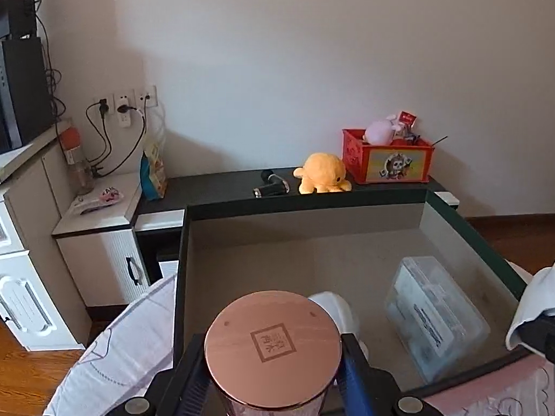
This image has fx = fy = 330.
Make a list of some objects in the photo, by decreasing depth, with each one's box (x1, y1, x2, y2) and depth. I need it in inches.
- red toy box: [342, 129, 434, 184], 45.8 in
- orange plush toy: [293, 153, 352, 194], 42.2 in
- clear plastic case: [385, 257, 490, 383], 7.9 in

